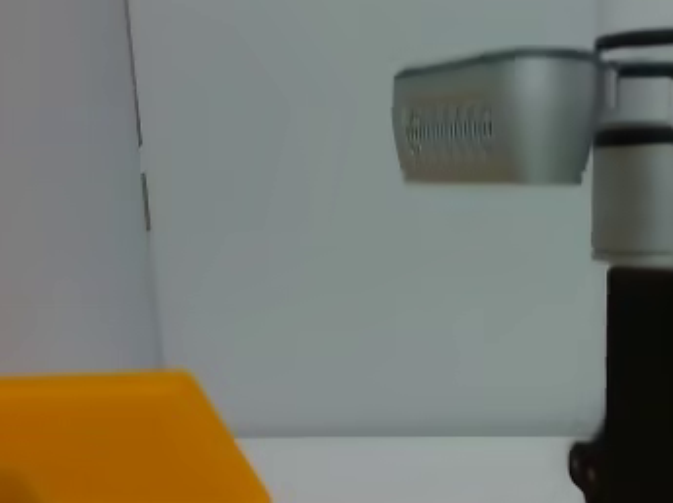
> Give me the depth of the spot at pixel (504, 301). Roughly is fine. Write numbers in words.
Eight hundred twenty-six millimetres
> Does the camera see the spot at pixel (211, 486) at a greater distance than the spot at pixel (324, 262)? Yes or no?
No
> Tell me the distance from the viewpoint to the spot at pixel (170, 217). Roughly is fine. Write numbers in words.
Eight hundred eighty-five millimetres
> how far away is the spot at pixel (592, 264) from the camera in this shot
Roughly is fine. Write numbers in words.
Eight hundred six millimetres
